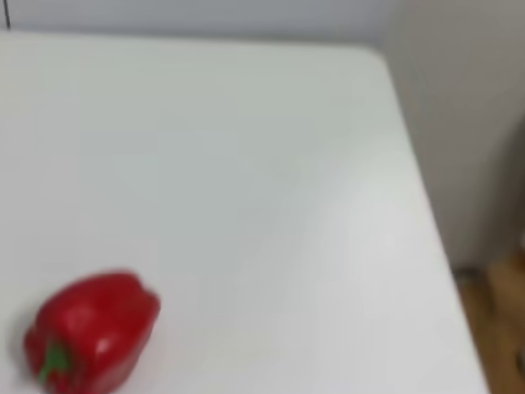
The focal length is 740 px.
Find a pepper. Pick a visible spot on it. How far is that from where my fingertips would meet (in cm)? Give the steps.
Where the fingertips would meet: pixel (264, 331), depth ≈ 12.0 cm
Pepper: pixel (92, 336), depth ≈ 48.8 cm
Forward = object depth - fingertip depth = 48.8 - 12.0 = 36.8 cm
Right of the fingertips ≈ -9.8 cm
Down from the fingertips ≈ 9.7 cm
Straight-line distance = sqrt(forward^2 + right^2 + down^2) = sqrt(36.8^2 + (-9.8)^2 + 9.7^2) = 39.3 cm
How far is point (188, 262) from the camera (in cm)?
61.9
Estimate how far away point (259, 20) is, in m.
0.790
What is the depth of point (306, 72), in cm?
80.9
